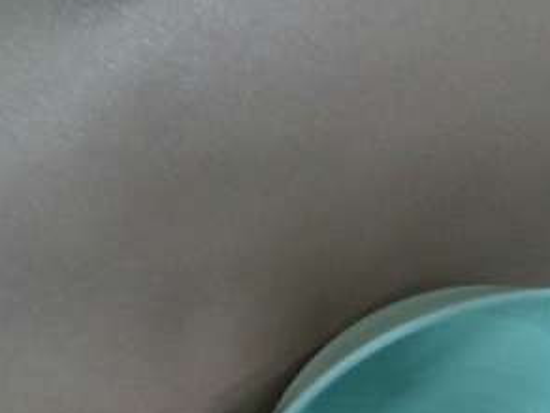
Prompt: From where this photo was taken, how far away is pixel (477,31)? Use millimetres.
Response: 156 millimetres

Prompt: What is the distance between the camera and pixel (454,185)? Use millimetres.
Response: 161 millimetres

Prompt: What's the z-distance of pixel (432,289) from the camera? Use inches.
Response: 6.4 inches

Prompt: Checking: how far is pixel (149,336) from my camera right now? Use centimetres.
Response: 16.2 centimetres

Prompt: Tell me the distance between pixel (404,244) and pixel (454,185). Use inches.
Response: 0.7 inches

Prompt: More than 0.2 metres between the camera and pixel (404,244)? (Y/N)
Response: N

